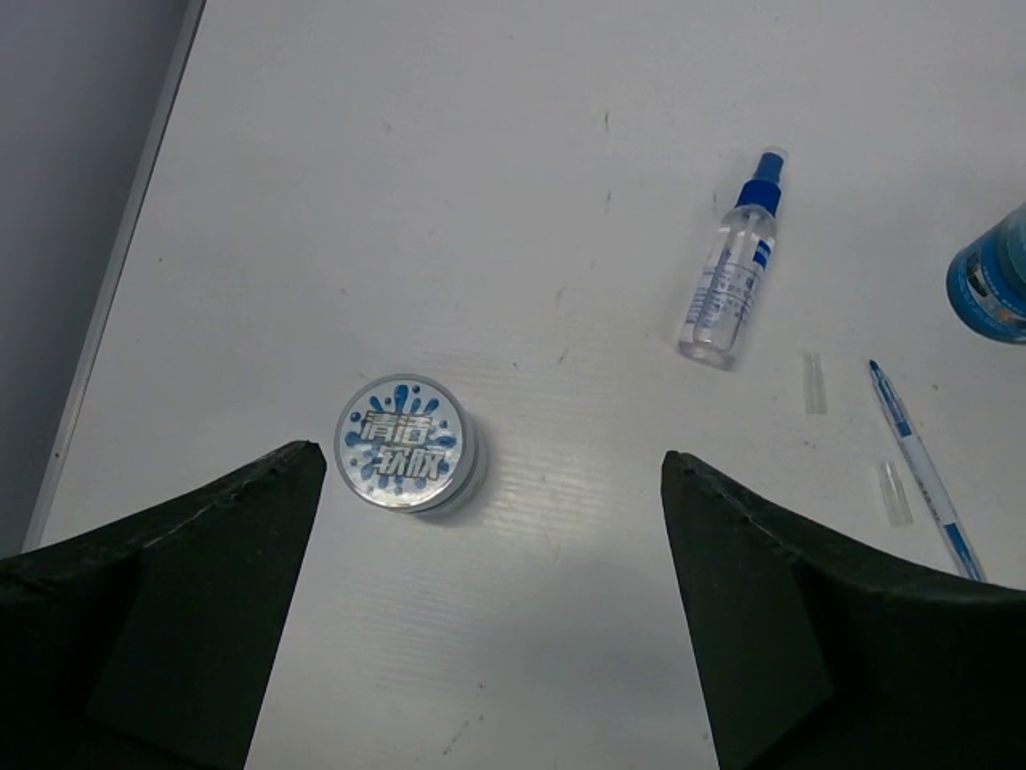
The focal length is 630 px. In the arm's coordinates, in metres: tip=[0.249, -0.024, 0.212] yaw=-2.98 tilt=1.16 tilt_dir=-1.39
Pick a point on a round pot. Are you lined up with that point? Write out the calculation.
Round pot: at (407, 445)
Going straight down, the gripper lands at: (524, 521)
Offset right in the image ≈ -0.050 m
Offset up in the image ≈ 0.029 m
Image right, in the arm's axes = (cos(yaw), sin(yaw)) = (cos(-2.98), sin(-2.98)) = (-0.987, -0.161)
Image up, in the arm's axes = (-sin(yaw), cos(yaw)) = (0.161, -0.987)
Move = offset right * image right + offset up * image up = -0.050 * (-0.987, -0.161) + 0.029 * (0.161, -0.987) = (0.054, -0.021) m
New position = tip + move = (0.249, -0.024) + (0.054, -0.021) = (0.303, -0.045) m
Length of the move = sqrt(0.054^2 + (-0.021)^2) = 0.058 m
Lined up (within 0.02 m)? 0.058 >= 0.02, so no
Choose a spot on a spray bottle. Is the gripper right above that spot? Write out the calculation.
Spray bottle: at (731, 281)
Going straight down, the gripper lands at: (524, 521)
Offset right in the image ≈ 0.112 m
Offset up in the image ≈ 0.123 m
Image right, in the arm's axes = (cos(yaw), sin(yaw)) = (cos(-2.98), sin(-2.98)) = (-0.987, -0.161)
Image up, in the arm's axes = (-sin(yaw), cos(yaw)) = (0.161, -0.987)
Move = offset right * image right + offset up * image up = 0.112 * (-0.987, -0.161) + 0.123 * (0.161, -0.987) = (-0.091, -0.139) m
New position = tip + move = (0.249, -0.024) + (-0.091, -0.139) = (0.158, -0.163) m
Length of the move = sqrt((-0.091)^2 + (-0.139)^2) = 0.166 m
Lined up (within 0.02 m)? 0.166 >= 0.02, so no
